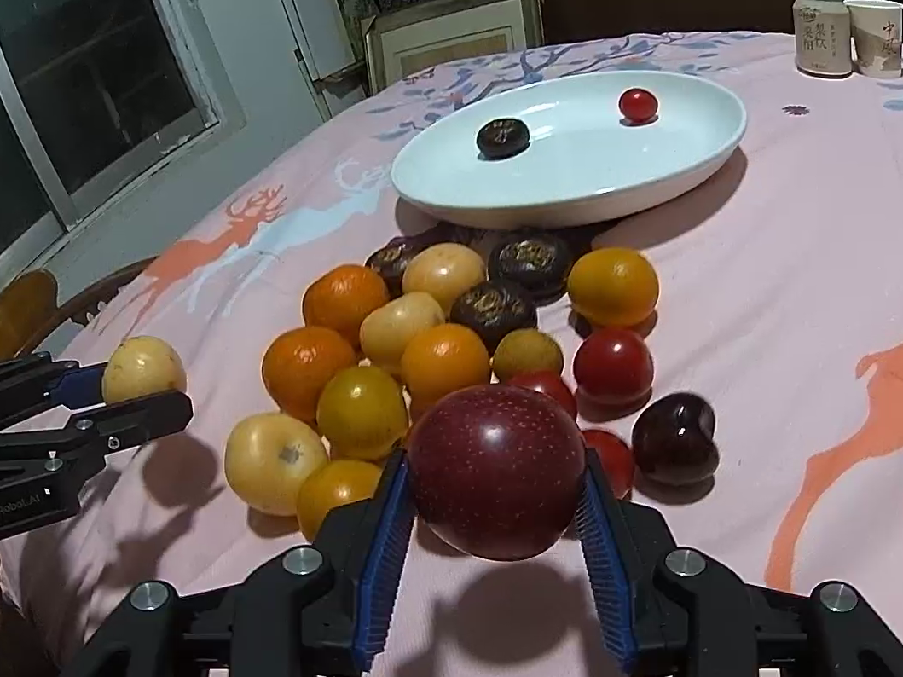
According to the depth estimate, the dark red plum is 3.9 inches from the camera.
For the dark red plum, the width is 1.4 inches.
